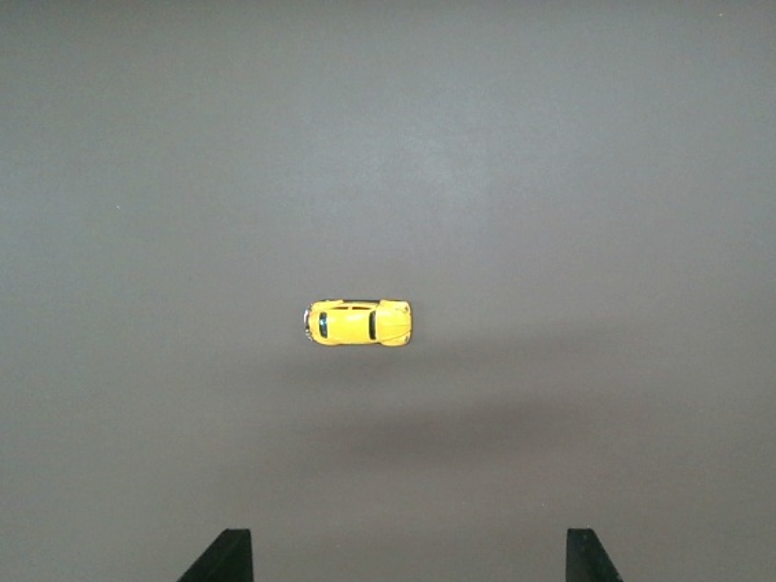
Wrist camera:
The yellow beetle car at (337,322) is the target. How far do I shift sideways and vertically to align? I need it in millimeters. Just the number. Use signs: + is right and up. [-97, 43]
how far is the yellow beetle car at (337,322) in front of gripper along the direction its pointing
I need it in millimeters. Just the number. 376
